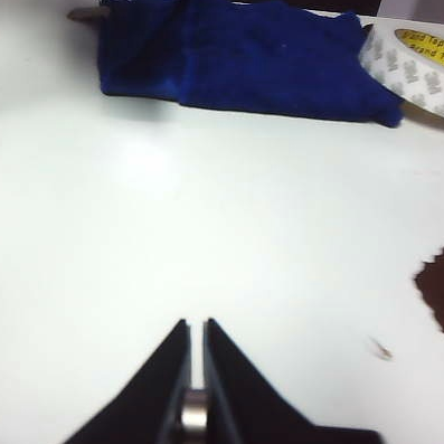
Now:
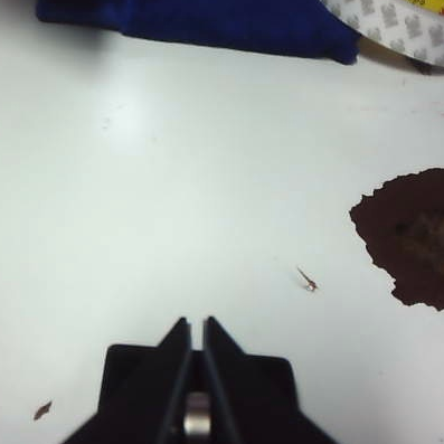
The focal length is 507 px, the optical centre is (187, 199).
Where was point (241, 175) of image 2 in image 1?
[305, 242]
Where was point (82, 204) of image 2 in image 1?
[164, 274]
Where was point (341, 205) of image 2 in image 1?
[403, 271]
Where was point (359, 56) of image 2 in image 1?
[404, 119]
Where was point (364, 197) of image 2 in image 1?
[426, 264]
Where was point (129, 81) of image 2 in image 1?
[191, 150]
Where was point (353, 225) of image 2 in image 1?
[420, 292]
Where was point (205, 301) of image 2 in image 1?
[287, 371]
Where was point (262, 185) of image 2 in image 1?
[326, 252]
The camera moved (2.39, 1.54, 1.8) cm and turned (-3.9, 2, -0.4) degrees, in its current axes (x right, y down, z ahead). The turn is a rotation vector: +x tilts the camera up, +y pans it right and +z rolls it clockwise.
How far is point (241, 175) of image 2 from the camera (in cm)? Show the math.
Match in image 1: (305, 242)
Lens distortion: small
Corrected for the turn = (305, 242) rotated by (3.9, -2, 0.4) degrees = (286, 208)
Parallax in x = 286 - 241 = 45 px
Pixels from centre = 286 - 187 = 99 px
Depth = (focal length * move right - pixels from centre * move ahead) / parallax = (507 * 2.39 - 99 * 1.8) / 45 = (1211.73 - 178.2) / 45 = 1033.53 / 45 = 23.0 cm
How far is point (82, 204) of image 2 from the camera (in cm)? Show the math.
Match in image 1: (164, 274)
Lens distortion: small
Corrected for the turn = (164, 274) rotated by (3.9, -2, 0.4) degrees = (146, 239)
Parallax in x = 146 - 82 = 64 px
Pixels from centre = 146 - 187 = -41 px
Depth = (focal length * move right - pixels from centre * move ahead) / parallax = (507 * 2.39 - (-41) * 1.8) / 64 = (1211.73 - (-73.8)) / 64 = 1285.53 / 64 = 20.1 cm
